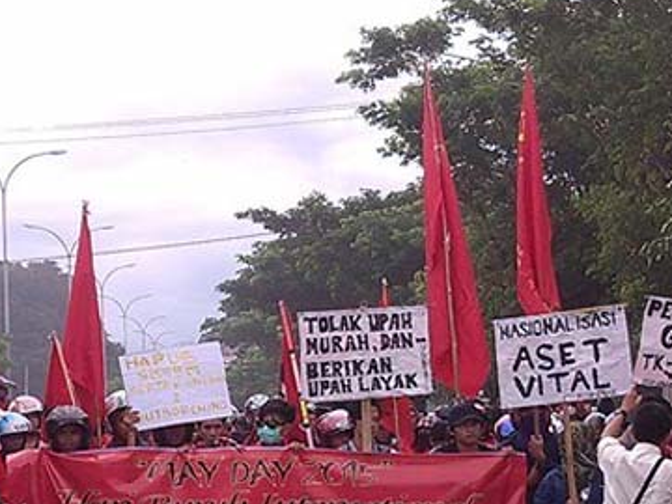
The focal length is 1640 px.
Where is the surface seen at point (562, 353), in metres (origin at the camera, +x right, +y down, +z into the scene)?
(1.42, 0.64, 10.26)

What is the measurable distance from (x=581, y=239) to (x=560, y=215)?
578 millimetres

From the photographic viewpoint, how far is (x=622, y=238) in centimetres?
2240

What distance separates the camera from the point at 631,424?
834 cm

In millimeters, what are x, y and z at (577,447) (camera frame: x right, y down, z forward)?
(1624, 1310, 10944)

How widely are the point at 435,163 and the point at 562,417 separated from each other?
7.41ft

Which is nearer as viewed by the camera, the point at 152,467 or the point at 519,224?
the point at 152,467

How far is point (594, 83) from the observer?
2255cm

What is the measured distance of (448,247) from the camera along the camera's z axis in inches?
450

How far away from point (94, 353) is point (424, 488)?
5161 mm

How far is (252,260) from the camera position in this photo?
57.9 m

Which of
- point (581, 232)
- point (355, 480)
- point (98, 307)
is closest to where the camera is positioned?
point (355, 480)

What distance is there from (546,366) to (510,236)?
68.6 ft

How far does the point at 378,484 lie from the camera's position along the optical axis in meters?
9.67

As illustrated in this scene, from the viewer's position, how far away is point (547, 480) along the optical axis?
33.4 feet

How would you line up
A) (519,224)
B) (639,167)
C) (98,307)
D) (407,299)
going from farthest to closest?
(407,299), (639,167), (98,307), (519,224)

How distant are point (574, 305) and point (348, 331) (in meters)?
23.1

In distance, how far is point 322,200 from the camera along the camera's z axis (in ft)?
179

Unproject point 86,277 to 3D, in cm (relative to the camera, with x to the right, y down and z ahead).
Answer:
(-220, 23, 1452)

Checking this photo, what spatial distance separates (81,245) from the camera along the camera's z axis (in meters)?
14.5

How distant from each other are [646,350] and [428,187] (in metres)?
1.98

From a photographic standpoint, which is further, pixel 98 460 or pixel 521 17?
pixel 521 17

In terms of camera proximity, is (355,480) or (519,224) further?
(519,224)
